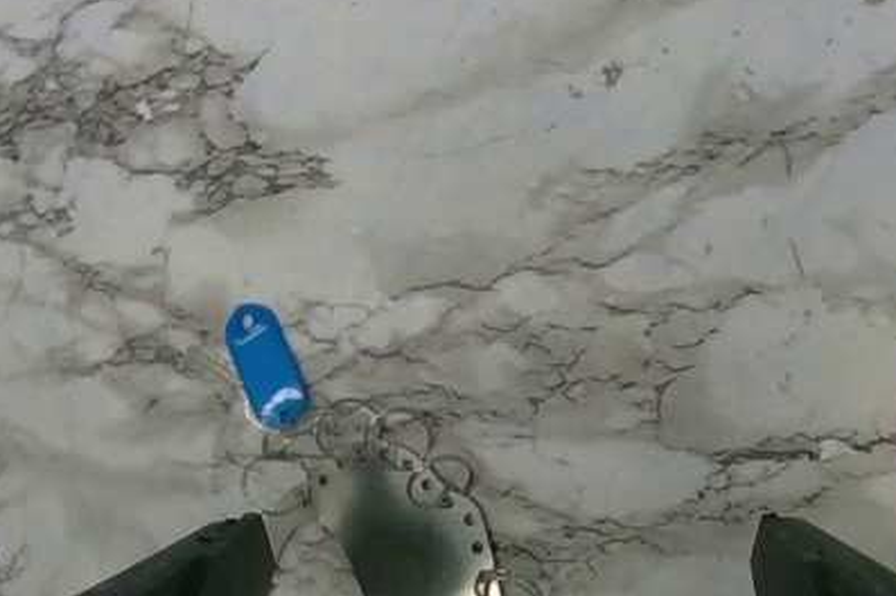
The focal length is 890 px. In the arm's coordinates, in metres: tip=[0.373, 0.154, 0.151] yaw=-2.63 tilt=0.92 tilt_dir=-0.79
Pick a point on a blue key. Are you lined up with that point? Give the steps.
Blue key: at (258, 348)
Going straight down, the gripper lands at: (669, 485)
Error right in the image ~ -0.148 m
Error up in the image ~ 0.050 m
Image right, in the arm's axes = (cos(yaw), sin(yaw)) = (cos(-2.63), sin(-2.63)) = (-0.872, -0.490)
Image up, in the arm's axes = (-sin(yaw), cos(yaw)) = (0.490, -0.872)
Move = error right * image right + error up * image up = -0.148 * (-0.872, -0.490) + 0.050 * (0.490, -0.872) = (0.154, 0.029) m
New position = tip + move = (0.373, 0.154) + (0.154, 0.029) = (0.527, 0.183) m
Length of the move = sqrt(0.154**2 + 0.029**2) = 0.157 m
Lined up (within 0.02 m)? 0.157 >= 0.02, so no
